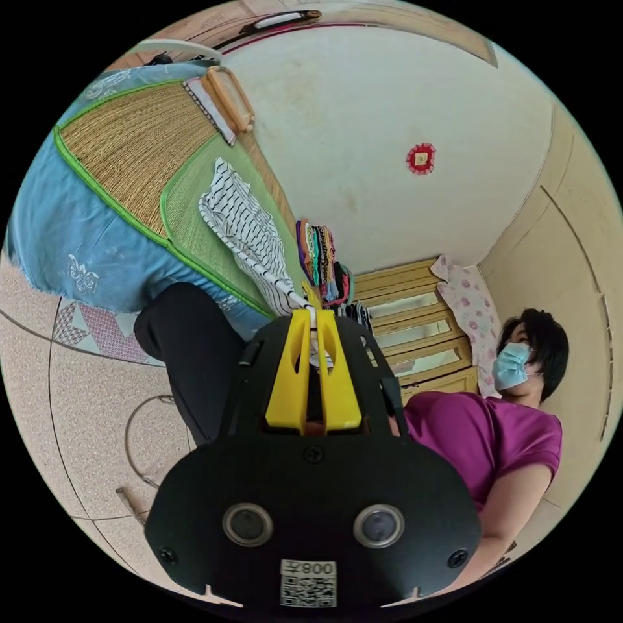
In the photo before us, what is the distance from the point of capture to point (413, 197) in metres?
1.793

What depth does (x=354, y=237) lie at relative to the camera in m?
2.490

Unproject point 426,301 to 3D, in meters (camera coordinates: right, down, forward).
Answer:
(2.036, -0.280, 2.906)

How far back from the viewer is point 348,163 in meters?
1.396

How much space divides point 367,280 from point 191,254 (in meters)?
3.252

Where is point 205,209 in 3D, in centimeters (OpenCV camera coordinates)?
(-35.7, -35.6, 47.7)

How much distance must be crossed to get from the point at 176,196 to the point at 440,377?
11.458ft

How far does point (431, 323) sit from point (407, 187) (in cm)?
221.4

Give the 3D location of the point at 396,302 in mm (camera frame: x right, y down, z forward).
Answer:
(1502, -258, 3084)

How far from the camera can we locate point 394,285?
3.121m

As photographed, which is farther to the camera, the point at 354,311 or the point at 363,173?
the point at 354,311

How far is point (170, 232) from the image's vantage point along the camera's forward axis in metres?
0.346

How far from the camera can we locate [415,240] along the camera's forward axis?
102.08 inches

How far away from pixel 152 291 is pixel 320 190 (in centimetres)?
190.9

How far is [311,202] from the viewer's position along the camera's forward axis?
6.058ft

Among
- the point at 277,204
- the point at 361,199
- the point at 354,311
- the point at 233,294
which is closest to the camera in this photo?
the point at 233,294

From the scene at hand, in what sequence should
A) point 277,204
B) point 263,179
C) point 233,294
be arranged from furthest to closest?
point 277,204 → point 263,179 → point 233,294

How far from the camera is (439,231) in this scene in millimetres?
2367

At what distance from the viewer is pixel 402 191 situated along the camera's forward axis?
5.651 ft

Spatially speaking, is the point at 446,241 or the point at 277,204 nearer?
the point at 277,204

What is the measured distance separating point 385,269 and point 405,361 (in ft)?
5.751

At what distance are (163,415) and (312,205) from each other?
7.897ft
